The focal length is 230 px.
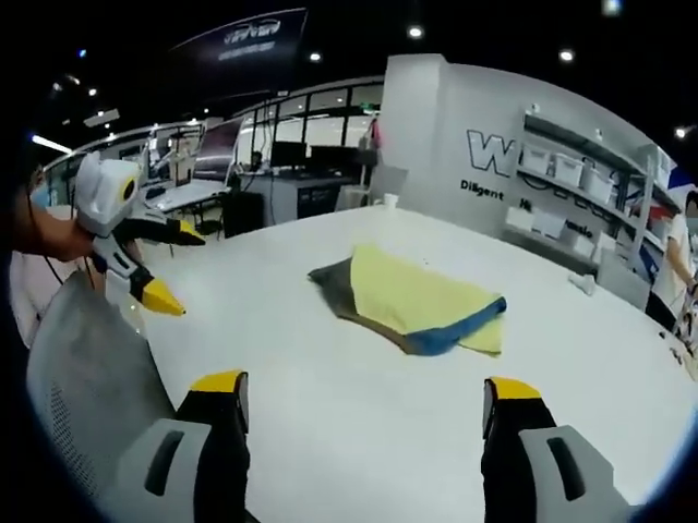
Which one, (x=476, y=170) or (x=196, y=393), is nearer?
(x=196, y=393)

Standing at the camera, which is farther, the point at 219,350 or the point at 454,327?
the point at 454,327

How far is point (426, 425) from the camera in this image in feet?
0.663

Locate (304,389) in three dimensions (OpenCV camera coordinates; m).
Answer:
(-0.065, 0.132, 0.231)

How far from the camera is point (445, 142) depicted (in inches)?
90.60

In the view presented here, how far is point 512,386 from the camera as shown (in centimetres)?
7.9

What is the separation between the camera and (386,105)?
89.57 inches

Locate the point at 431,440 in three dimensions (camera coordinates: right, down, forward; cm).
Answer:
(7.1, 17.4, 18.5)

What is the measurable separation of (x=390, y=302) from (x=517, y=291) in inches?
14.61

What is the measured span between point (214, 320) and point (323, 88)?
450.8 cm

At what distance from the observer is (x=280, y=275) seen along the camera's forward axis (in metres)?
0.444

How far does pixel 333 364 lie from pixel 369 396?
62 millimetres

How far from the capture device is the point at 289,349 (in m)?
0.282

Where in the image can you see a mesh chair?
[82,371]

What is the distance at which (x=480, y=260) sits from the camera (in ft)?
2.166

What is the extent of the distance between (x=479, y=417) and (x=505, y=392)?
7.61 inches

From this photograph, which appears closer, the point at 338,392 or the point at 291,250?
the point at 338,392

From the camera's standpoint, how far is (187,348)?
0.238 m
